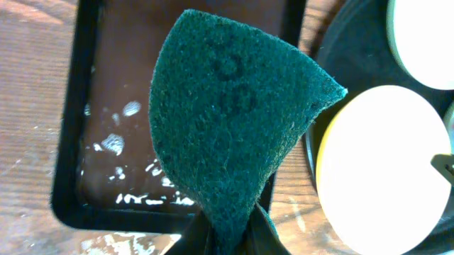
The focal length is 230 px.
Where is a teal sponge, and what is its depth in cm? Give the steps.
Position in the image: (242, 91)
Edges: (172, 180), (275, 37)
Size in pixels = sqrt((275 - 172)**2 + (180 - 37)**2) = 176 px
True size ~ 5.6 cm
Distance from the camera = focal length * true size / size in pixels = 230 * 5.6 / 176 = 7.3 cm
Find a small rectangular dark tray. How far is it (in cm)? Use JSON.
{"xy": [79, 215], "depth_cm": 20.3}
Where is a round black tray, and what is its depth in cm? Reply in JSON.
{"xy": [355, 57], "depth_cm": 26.4}
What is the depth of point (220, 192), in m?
0.07
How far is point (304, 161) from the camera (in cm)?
26.5
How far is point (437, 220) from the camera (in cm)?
28.0
